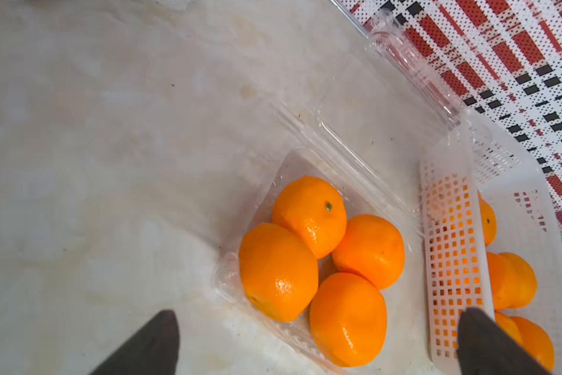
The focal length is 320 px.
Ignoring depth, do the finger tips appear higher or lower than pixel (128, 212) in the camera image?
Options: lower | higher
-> lower
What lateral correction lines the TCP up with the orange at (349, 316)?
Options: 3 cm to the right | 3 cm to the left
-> 3 cm to the right
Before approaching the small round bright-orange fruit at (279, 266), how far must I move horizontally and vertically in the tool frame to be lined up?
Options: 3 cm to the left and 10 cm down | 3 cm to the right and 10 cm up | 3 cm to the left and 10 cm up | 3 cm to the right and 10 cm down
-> 3 cm to the left and 10 cm down
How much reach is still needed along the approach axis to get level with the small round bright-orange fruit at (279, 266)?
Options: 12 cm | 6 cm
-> 12 cm
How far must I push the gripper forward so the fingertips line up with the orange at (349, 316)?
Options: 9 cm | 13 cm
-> 13 cm
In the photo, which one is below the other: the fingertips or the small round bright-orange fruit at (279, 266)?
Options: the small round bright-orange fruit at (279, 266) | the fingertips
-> the fingertips
